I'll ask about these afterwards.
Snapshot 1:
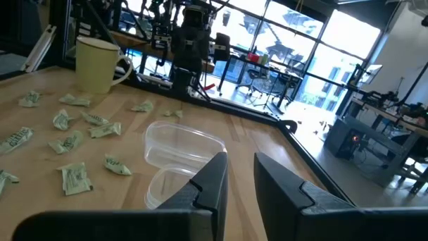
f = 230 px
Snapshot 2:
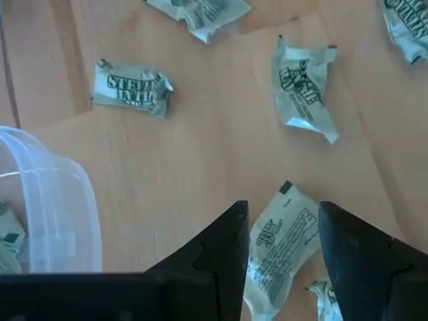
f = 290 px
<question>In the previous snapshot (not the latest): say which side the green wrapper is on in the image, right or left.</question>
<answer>Left.</answer>
